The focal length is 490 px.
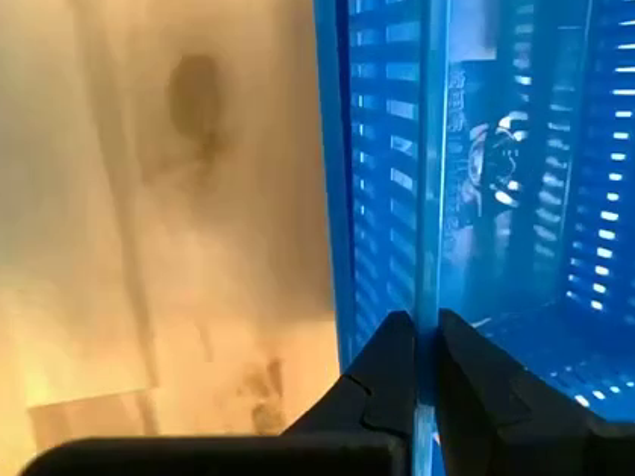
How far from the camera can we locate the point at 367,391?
0.068 metres

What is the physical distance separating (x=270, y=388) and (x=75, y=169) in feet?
0.347

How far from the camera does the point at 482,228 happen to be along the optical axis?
184 mm

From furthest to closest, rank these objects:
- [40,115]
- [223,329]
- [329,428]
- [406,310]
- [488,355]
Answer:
[223,329] → [40,115] → [406,310] → [488,355] → [329,428]

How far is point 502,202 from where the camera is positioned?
0.184 metres

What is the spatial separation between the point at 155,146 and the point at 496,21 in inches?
4.83

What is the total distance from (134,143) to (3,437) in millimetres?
113

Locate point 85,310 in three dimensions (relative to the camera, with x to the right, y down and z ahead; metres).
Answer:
(-0.079, 0.025, 0.176)

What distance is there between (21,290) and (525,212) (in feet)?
0.597

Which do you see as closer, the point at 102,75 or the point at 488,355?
the point at 488,355

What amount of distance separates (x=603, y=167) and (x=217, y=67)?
5.80 inches

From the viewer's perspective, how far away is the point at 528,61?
17.2 centimetres

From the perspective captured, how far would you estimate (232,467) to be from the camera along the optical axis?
0.115 feet

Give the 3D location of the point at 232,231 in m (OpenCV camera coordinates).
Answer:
(-0.030, -0.002, 0.179)

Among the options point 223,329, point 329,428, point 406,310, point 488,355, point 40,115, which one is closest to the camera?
point 329,428

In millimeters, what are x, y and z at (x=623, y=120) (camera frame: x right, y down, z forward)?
(114, -44, 172)

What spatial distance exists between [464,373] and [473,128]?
12.2 centimetres

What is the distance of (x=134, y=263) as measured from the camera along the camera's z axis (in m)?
0.175

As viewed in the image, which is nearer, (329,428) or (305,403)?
(329,428)

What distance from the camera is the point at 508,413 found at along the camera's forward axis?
0.060 meters

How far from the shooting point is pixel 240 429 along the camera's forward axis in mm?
199

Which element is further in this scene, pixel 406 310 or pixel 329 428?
pixel 406 310

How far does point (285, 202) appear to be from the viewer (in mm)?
180
